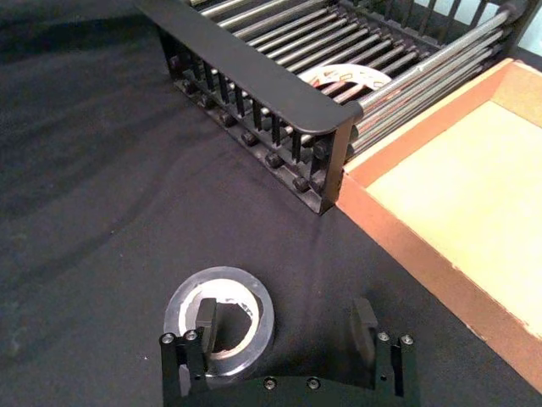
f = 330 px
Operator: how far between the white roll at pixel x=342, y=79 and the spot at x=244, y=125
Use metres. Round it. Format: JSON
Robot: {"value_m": 0.11}
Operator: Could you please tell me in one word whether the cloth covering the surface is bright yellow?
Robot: Black.
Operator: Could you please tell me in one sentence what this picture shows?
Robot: A gripper is positioned near a roll of tape on a dark cloth, with a black rack of metal bars and an open tan box nearby.
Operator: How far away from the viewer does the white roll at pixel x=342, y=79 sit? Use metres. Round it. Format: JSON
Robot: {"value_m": 0.31}
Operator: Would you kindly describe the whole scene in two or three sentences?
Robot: A dark cloth covers the surface, and a ring-shaped roll of tape rests on it beside the black fingers of a gripper. Behind it is a black-framed rack with shiny metal bars, with another whitish ring-shaped item in it. To the right is an open, shallow box with tan sides and a pale yellowish inside.
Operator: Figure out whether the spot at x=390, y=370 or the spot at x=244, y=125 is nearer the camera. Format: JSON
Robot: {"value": "spot at x=390, y=370"}
